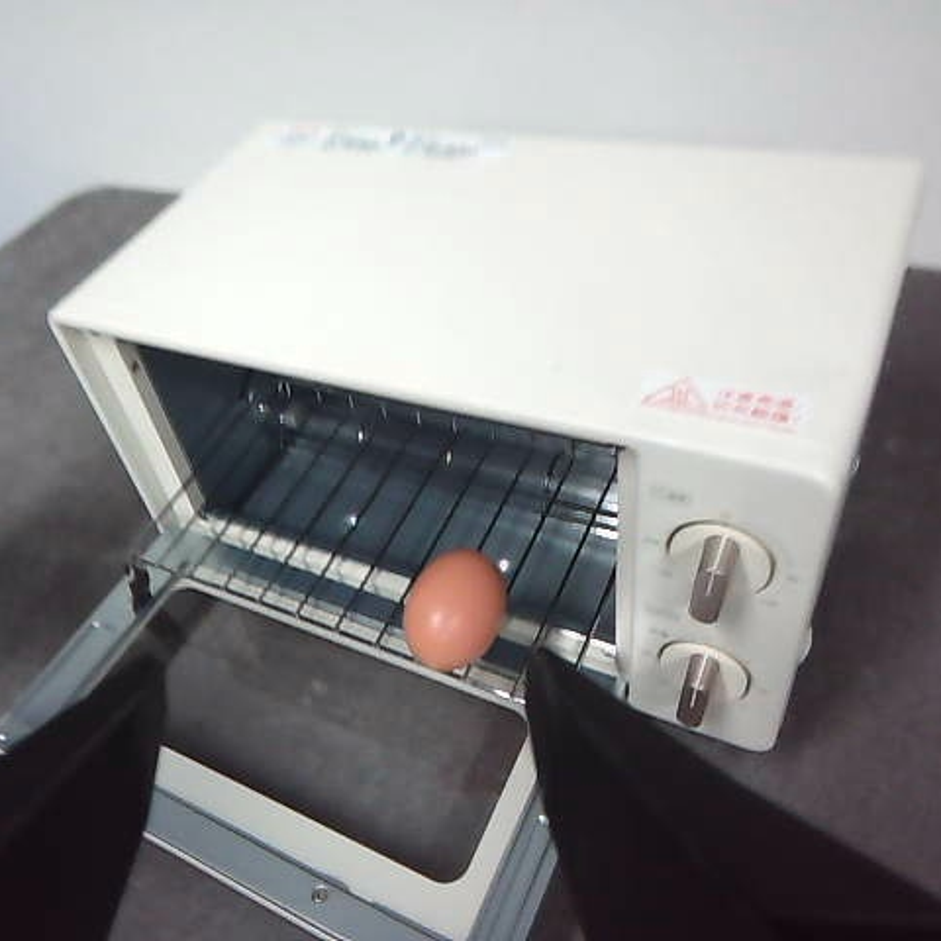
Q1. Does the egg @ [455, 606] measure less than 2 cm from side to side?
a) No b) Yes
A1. a

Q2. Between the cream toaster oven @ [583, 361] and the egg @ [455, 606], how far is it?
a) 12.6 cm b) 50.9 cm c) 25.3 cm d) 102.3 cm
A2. a

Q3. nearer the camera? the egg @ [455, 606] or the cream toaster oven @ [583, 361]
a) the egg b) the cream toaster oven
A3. b

